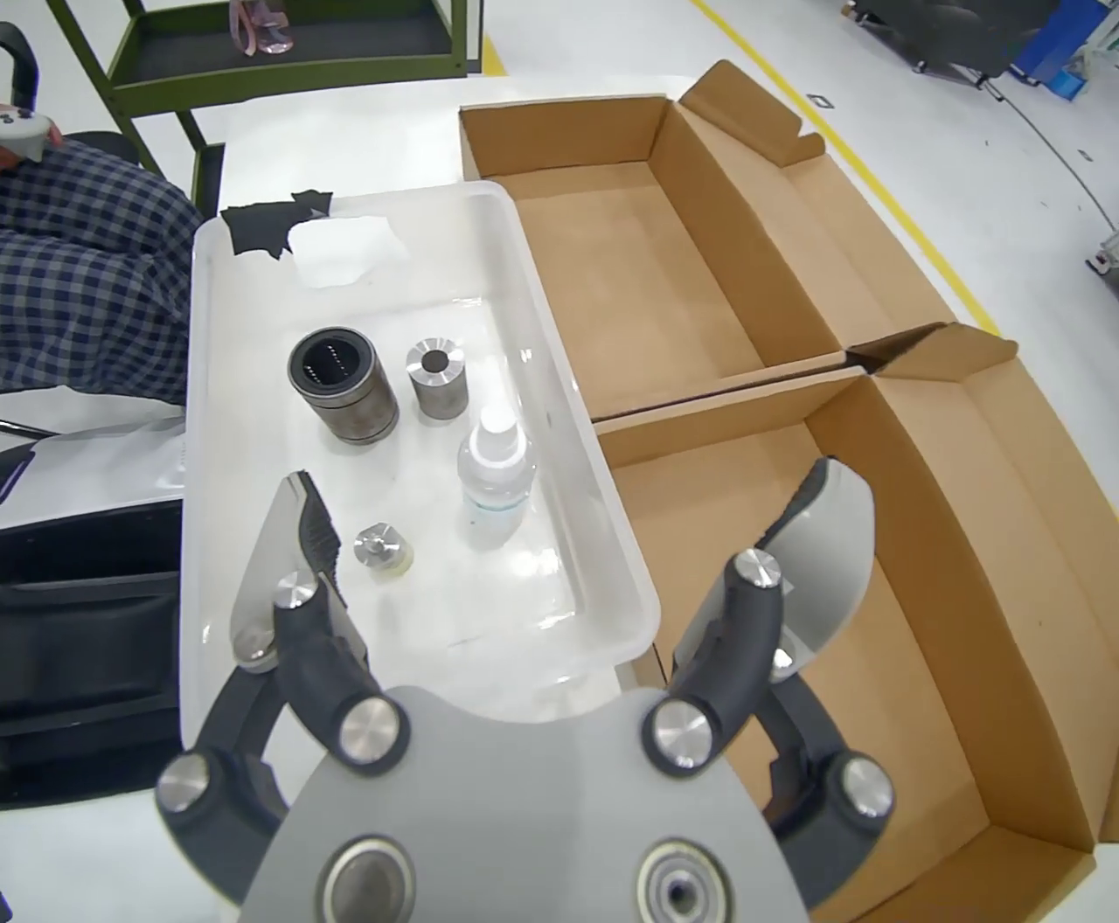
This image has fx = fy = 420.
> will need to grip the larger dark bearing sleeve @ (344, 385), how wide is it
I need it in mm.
49 millimeters.
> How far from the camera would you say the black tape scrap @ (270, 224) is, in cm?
25.8 centimeters.
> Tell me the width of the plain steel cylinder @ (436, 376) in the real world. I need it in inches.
1.4 inches.
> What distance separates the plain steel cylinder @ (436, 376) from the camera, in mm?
274 millimeters.
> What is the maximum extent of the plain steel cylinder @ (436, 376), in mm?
58 millimeters.
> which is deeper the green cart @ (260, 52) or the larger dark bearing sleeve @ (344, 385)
The green cart.
